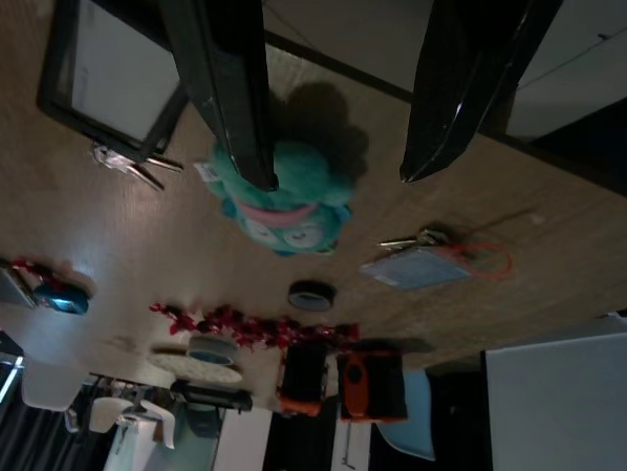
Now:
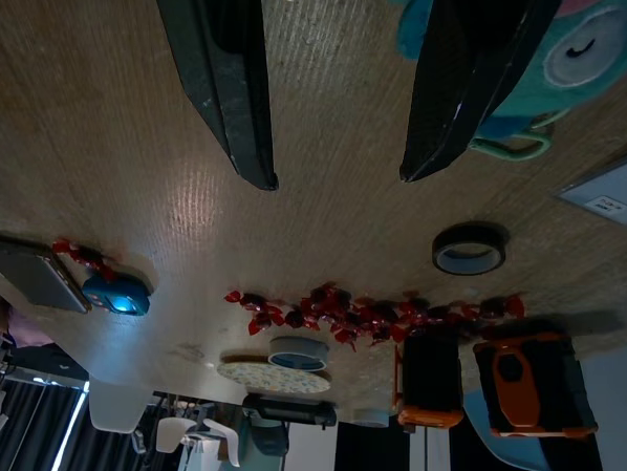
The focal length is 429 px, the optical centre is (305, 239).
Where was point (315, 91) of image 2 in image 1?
[196, 208]
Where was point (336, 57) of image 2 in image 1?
[205, 196]
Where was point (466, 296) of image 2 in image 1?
[323, 321]
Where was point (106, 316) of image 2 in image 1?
[50, 312]
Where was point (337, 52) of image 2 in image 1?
[205, 194]
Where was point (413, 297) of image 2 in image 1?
[288, 319]
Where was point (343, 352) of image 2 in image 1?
[245, 353]
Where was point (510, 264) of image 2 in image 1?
[342, 306]
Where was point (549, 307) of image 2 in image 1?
[381, 333]
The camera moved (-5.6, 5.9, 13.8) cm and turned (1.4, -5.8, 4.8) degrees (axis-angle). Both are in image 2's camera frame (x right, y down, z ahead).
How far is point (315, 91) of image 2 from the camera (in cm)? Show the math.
Match in image 1: (196, 208)
Lens distortion: small
Without the rotation = (196, 208) rotated by (-1.4, 5.8, -4.8) degrees = (240, 226)
Shift in y = 226 - 91 = 135 px
Pixels from centre = 226 - 239 = -13 px
Depth = (focal length * move down - pixels from centre * move ahead) / shift = (429 * 5.9 - (-13) * 13.8) / 135 = (2531.1 - (-179.4)) / 135 = 2710.5 / 135 = 20.1 cm
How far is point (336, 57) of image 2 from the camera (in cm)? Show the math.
Match in image 1: (205, 196)
Lens distortion: small
Without the rotation = (205, 196) rotated by (-1.4, 5.8, -4.8) degrees = (247, 214)
Shift in y = 214 - 57 = 157 px
Pixels from centre = 214 - 239 = -25 px
Depth = (focal length * move down - pixels from centre * move ahead) / shift = (429 * 5.9 - (-25) * 13.8) / 157 = (2531.1 - (-345)) / 157 = 2876.1 / 157 = 18.3 cm
